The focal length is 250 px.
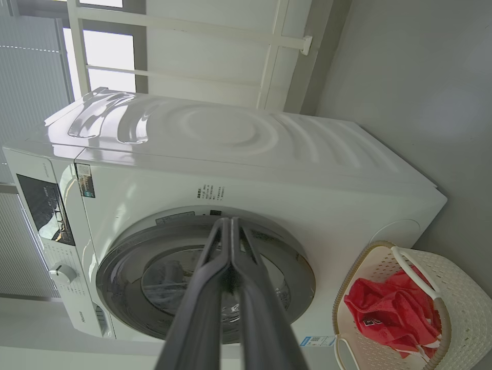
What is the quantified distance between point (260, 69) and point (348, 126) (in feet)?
2.379

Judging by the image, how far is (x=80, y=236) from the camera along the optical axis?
0.493m

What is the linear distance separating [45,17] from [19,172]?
1490 millimetres

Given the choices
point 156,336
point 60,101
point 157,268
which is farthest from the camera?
point 60,101

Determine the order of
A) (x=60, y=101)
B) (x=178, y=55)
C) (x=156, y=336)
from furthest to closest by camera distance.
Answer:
(x=60, y=101) > (x=178, y=55) > (x=156, y=336)

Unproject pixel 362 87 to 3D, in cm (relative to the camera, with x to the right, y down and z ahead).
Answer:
(40.0, -33.3, 93.4)

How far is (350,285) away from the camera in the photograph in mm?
612

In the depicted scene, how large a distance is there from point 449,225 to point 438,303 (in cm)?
23.9

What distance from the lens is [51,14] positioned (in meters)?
1.356

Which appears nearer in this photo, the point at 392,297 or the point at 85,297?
the point at 392,297

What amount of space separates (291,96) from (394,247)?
1.104 metres

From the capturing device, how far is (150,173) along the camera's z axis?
1.428 ft

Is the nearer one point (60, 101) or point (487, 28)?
point (487, 28)

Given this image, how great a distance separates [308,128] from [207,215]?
447 millimetres

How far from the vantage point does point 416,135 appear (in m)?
0.669

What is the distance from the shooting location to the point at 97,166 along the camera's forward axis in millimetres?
419

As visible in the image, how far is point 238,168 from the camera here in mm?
488

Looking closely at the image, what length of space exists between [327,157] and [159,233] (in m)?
0.409

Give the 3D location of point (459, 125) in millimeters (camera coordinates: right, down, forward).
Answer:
(441, -122, 557)

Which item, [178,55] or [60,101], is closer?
[178,55]

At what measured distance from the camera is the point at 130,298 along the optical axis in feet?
1.809

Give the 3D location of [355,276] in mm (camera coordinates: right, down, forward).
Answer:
(257, 216, 600)

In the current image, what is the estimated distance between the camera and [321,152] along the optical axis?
619mm
